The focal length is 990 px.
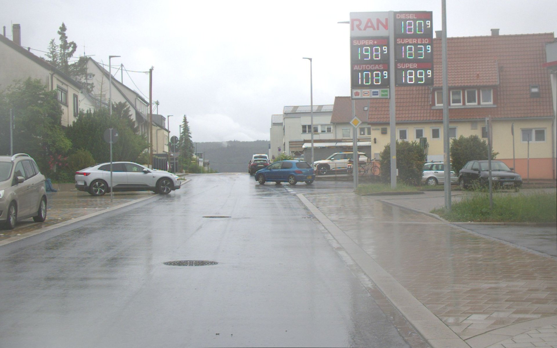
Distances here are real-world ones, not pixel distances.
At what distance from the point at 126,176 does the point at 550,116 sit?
30.6 m

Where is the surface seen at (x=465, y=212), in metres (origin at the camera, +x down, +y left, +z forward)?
(1.01, -4.55, 23.96)

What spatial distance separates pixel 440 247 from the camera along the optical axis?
1657cm

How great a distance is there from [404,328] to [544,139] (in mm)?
56668

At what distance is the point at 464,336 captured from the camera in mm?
8633

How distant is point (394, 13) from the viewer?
135ft

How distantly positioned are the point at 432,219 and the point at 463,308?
45.2 feet

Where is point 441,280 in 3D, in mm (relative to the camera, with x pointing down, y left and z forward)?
(1362, -2063, 12418)

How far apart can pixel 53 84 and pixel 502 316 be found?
47455 millimetres

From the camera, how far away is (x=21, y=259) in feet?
70.0

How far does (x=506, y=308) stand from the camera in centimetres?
1002

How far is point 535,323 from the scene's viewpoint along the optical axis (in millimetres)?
9035

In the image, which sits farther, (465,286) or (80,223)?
(80,223)

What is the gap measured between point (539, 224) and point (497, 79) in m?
43.9

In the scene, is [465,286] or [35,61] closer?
[465,286]

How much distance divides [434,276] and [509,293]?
202 centimetres

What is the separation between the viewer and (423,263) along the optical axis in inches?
573

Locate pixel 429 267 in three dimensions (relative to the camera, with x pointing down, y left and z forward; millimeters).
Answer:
(1347, -2141, 13904)

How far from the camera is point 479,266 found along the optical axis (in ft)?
44.7

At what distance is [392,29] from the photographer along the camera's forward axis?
1619 inches

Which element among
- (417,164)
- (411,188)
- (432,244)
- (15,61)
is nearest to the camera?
(432,244)

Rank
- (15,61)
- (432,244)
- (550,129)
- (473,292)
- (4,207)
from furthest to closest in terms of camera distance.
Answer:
1. (550,129)
2. (15,61)
3. (4,207)
4. (432,244)
5. (473,292)
